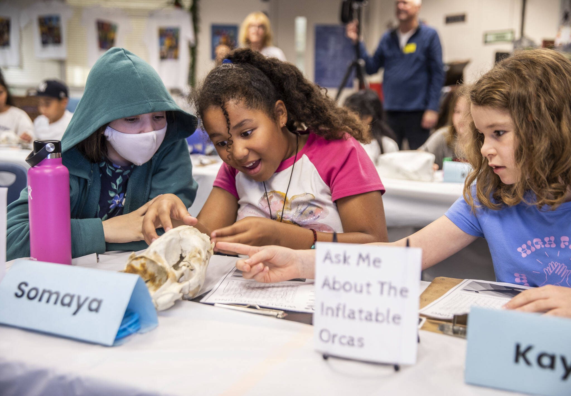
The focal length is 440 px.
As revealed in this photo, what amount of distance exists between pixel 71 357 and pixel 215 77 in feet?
2.56

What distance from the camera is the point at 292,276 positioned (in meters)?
0.86

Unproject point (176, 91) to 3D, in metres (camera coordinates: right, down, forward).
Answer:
(-1.40, -1.37, 5.65)

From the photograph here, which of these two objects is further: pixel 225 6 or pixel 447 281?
pixel 225 6

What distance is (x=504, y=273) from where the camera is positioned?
101 centimetres

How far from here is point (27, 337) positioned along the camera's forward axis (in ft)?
2.05

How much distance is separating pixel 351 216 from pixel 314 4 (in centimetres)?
523

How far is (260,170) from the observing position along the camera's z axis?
1.17 metres

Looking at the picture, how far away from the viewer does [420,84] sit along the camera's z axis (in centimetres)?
351

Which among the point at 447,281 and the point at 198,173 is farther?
the point at 198,173

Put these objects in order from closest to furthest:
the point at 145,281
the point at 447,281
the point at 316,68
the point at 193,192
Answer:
the point at 145,281
the point at 447,281
the point at 193,192
the point at 316,68

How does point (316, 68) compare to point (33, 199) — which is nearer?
point (33, 199)

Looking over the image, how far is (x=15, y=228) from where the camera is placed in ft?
3.16

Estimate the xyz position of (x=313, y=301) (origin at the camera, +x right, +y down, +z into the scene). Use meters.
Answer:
(0.05, 0.18, 0.77)

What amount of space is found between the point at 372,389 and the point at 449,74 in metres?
5.20

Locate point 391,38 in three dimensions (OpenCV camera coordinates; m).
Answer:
(0.87, -1.31, 3.62)

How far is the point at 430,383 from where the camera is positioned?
53 centimetres

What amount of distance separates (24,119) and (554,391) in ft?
15.3

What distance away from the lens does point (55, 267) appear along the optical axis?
0.68 m

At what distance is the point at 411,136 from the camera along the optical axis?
362 centimetres

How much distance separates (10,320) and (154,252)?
0.74 ft

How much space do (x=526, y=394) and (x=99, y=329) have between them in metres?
0.54

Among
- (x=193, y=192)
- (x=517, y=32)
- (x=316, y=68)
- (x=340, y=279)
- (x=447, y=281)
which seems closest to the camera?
(x=340, y=279)
